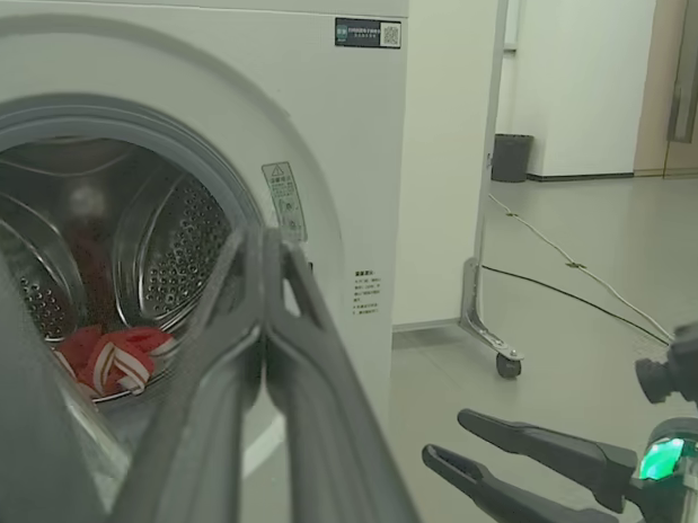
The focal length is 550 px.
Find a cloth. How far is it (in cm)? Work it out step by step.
Location: (108, 361)
Endpoints: (116, 331), (116, 392)
Span in the image = 392 - 331 = 61 px
Actual span ~ 6.3 cm
Depth = focal length * actual span / span in the image = 550 * 6.3 / 61 = 56.8 cm
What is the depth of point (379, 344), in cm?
54.5
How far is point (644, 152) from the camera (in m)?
3.434
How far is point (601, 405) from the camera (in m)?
1.135
